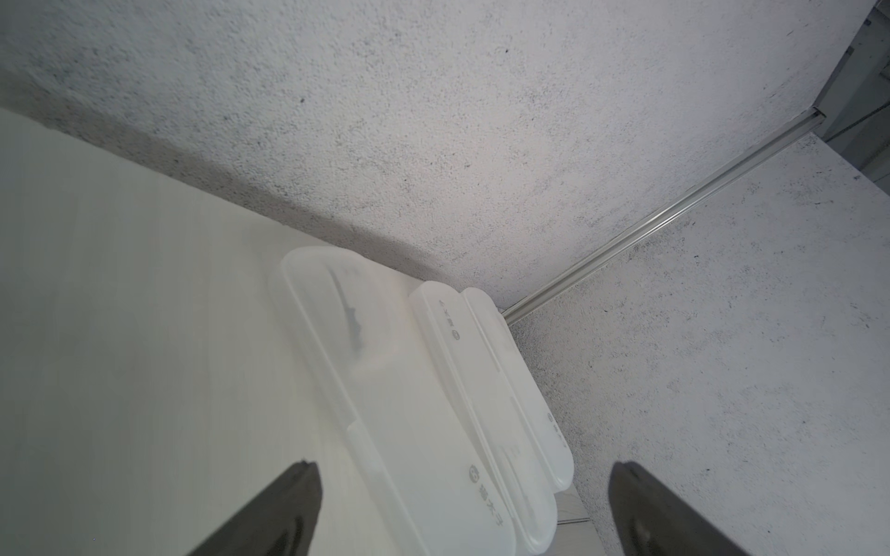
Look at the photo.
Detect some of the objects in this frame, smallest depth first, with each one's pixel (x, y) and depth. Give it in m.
- white plastic case: [361, 341]; 0.199 m
- white plastic case: [485, 403]; 0.265 m
- white plastic case: [555, 456]; 0.317 m

